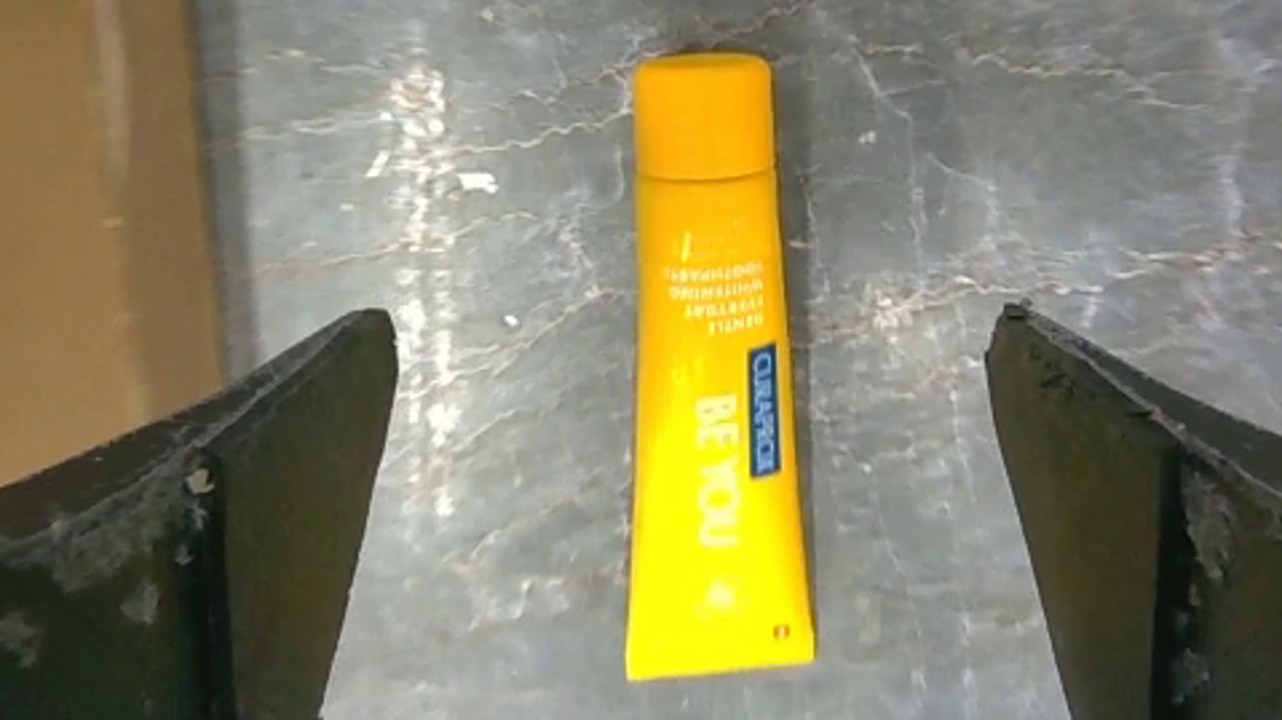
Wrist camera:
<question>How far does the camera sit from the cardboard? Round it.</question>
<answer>25 centimeters</answer>
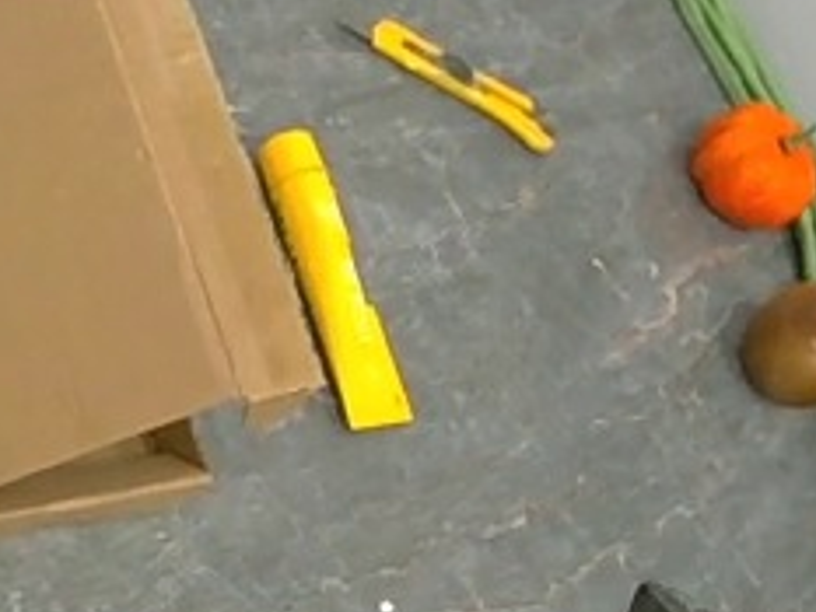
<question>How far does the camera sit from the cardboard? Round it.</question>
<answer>49 centimeters</answer>
